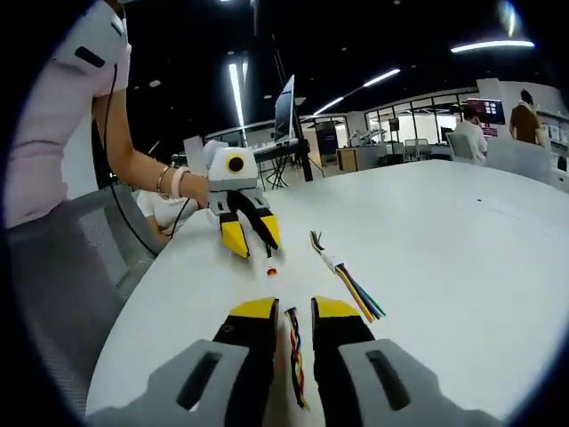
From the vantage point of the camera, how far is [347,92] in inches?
171.88

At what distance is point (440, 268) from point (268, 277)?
177 mm

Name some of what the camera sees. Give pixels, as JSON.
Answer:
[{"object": "spare cable", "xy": [295, 350]}]

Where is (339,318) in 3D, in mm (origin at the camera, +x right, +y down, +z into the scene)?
(24, 51, 81)

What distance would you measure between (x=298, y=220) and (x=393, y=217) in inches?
6.41

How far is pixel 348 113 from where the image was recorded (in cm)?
526.9

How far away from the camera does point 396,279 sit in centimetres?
14.1

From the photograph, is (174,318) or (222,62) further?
(222,62)

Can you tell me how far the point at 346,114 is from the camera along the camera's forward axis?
17.272 ft

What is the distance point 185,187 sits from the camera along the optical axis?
30.6 cm

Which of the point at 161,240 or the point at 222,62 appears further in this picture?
the point at 222,62

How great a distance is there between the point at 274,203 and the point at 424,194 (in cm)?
36.4

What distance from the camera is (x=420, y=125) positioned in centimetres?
412.0

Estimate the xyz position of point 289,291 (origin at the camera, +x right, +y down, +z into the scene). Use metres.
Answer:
(-0.001, 0.068, 0.162)

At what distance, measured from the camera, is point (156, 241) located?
1.046ft

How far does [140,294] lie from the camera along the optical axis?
0.173 m

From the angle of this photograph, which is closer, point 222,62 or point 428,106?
point 222,62

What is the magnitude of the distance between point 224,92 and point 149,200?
11.923 ft
